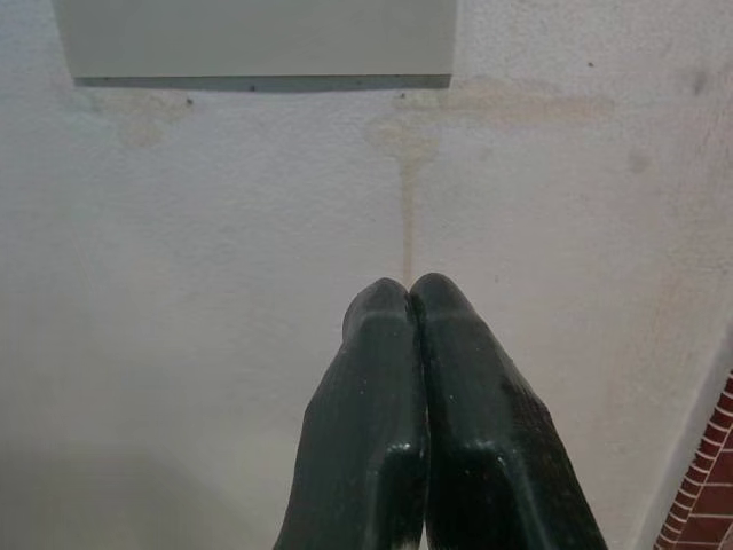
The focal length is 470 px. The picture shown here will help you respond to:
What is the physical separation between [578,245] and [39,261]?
48.4cm

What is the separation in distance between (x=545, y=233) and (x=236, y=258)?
0.266m

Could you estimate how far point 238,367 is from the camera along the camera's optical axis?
465mm

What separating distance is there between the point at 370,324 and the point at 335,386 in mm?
13

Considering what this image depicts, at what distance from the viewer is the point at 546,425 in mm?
62

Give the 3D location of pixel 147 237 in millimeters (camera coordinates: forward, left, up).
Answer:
(408, 195, 29)

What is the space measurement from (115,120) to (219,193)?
0.314ft

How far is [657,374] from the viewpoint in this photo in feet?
1.421

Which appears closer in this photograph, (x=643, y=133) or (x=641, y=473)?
(x=643, y=133)

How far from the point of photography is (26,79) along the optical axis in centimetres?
35.4

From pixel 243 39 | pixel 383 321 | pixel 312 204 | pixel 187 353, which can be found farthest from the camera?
pixel 187 353

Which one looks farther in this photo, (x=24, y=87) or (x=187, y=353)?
(x=187, y=353)

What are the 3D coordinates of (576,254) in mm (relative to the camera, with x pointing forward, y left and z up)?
(388, -177, 13)

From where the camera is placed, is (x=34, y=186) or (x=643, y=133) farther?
(x=34, y=186)

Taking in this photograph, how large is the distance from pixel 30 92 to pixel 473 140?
0.345 meters

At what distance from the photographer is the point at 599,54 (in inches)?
12.61

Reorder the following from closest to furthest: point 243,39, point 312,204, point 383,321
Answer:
point 383,321 < point 243,39 < point 312,204

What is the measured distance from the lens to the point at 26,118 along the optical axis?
367 mm

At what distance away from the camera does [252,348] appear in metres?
0.453

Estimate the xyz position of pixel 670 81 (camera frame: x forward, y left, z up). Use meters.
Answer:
(0.325, -0.215, 0.134)

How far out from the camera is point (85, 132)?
36.9 cm

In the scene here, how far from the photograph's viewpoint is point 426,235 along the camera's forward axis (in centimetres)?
38.8

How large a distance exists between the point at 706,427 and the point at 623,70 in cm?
34.5
